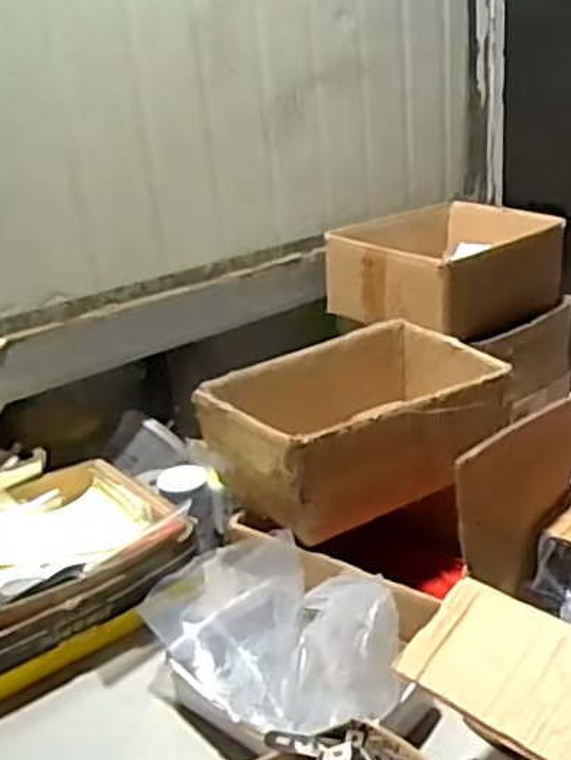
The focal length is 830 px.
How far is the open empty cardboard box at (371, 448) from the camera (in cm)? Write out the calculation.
Endpoints: (218, 470), (511, 372)
Actual size ≈ 39.9 cm
Apparent size = √((511 - 218)² + (470 - 372)²) = 309 px
Depth = focal length · actual size / apparent size = 830 · 39.9 / 309 = 107.2 cm
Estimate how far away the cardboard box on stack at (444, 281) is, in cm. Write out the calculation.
Endpoints: (324, 264), (562, 276)
Actual size ≈ 38.1 cm
Apparent size = √((562 - 324)² + (276 - 264)²) = 238 px
Depth = focal length · actual size / apparent size = 830 · 38.1 / 238 = 132.9 cm
